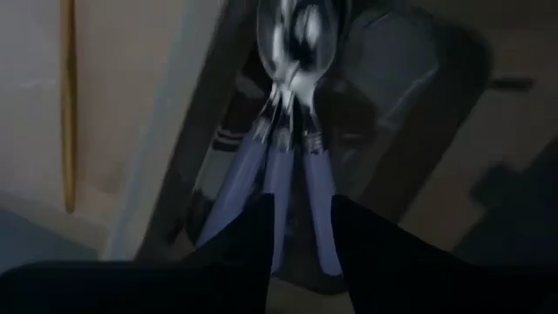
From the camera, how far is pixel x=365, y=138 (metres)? It's 0.166 metres away.
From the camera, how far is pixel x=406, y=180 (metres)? It's 0.177 metres away.
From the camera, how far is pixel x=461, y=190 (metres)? It's 0.181 metres away.
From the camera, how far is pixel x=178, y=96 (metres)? It's 0.153 metres away.
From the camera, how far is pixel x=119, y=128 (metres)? It's 0.157 metres away.
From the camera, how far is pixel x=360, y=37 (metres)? It's 0.149 metres away.
